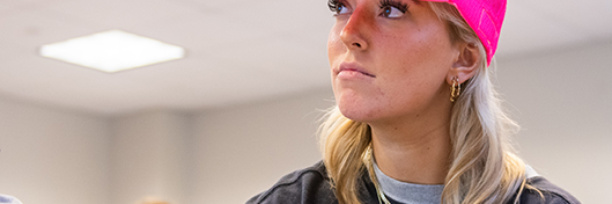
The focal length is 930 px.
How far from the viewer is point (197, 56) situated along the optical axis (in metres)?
5.89

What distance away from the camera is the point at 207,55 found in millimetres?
5868

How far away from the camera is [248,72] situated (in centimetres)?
642

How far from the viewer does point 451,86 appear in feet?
4.16

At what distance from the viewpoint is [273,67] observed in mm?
6283

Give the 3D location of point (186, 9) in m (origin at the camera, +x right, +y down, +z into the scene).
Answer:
(-0.63, -0.48, 4.90)

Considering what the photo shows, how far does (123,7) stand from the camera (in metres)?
4.83

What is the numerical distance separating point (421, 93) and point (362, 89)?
0.27ft

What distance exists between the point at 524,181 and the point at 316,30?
4.14 metres

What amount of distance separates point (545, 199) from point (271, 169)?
20.2 feet

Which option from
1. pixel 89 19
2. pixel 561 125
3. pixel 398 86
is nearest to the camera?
pixel 398 86

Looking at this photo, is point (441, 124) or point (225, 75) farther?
point (225, 75)

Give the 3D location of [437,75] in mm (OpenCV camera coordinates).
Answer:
(171, -34, 1221)

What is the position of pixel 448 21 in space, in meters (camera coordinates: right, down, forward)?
(0.18, -0.10, 1.22)

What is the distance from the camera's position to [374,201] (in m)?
1.26

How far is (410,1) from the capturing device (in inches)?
47.1

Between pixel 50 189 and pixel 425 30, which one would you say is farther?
pixel 50 189

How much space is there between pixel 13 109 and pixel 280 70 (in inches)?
86.8

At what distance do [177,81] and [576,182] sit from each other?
2772 mm

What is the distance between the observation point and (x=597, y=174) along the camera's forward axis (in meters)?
5.82

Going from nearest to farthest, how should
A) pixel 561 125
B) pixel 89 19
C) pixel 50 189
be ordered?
pixel 89 19 → pixel 561 125 → pixel 50 189

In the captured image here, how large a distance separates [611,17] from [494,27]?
13.7 feet

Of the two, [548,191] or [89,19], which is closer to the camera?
[548,191]
